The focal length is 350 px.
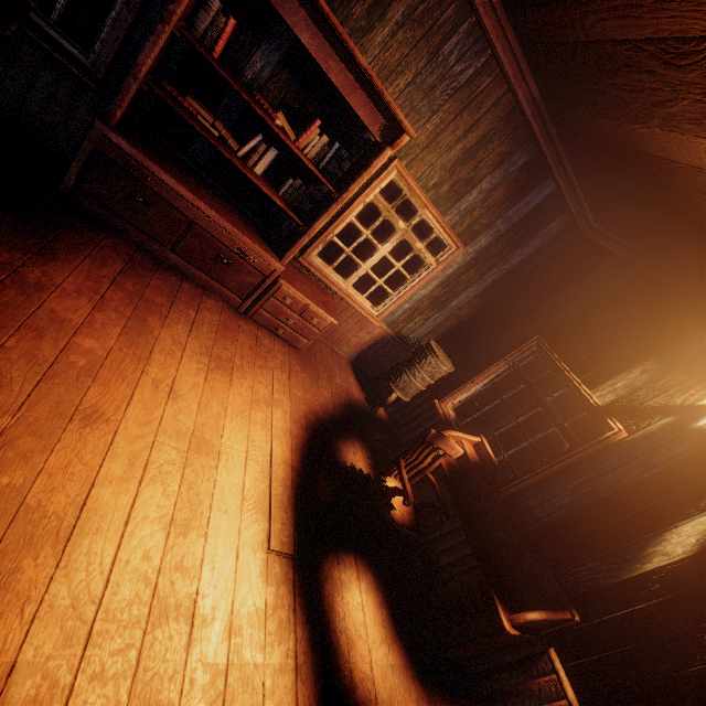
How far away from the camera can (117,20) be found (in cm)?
297

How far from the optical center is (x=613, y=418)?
11.9 ft

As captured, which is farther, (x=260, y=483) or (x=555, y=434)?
(x=555, y=434)

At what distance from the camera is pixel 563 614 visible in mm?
2971

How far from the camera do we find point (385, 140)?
3.47 m

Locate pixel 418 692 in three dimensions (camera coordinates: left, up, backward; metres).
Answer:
(-0.52, -2.70, -2.81)

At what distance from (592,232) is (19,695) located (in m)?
6.50

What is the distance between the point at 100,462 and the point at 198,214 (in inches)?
98.0

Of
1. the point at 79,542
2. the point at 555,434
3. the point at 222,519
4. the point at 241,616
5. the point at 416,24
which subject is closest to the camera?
the point at 79,542

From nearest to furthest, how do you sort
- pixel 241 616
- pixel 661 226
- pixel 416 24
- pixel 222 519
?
pixel 241 616
pixel 222 519
pixel 416 24
pixel 661 226

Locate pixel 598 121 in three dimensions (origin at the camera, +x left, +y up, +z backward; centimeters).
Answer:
(-226, 212, -324)

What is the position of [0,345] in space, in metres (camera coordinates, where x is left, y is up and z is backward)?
(2.08, 0.04, -2.08)

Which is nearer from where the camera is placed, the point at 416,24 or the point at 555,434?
the point at 416,24

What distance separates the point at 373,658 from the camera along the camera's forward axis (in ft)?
8.84

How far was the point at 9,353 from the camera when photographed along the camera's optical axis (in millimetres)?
2092

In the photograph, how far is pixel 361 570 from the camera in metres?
3.15

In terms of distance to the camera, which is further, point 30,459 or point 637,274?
point 637,274

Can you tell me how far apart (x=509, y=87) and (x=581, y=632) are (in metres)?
5.26

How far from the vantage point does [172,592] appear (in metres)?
1.97

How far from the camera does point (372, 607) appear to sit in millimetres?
2992

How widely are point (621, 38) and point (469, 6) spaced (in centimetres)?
161

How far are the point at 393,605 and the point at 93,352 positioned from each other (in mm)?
3250

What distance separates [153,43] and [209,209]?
123 cm
